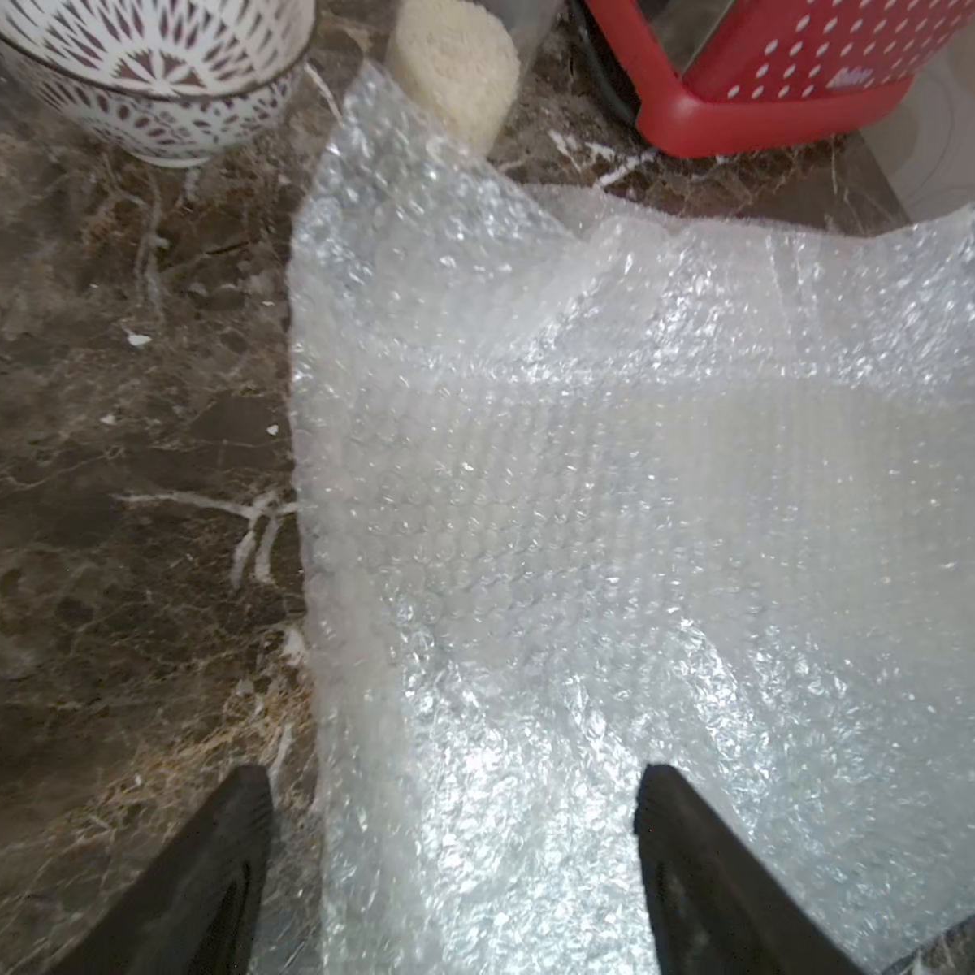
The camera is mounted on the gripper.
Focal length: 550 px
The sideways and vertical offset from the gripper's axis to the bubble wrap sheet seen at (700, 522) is 10.9 centimetres to the right and 3.4 centimetres down.
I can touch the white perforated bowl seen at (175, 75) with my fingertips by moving 11.3 centimetres to the left, 12.7 centimetres up and 20.7 centimetres forward.
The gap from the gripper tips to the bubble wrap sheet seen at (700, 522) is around 18.4 centimetres.
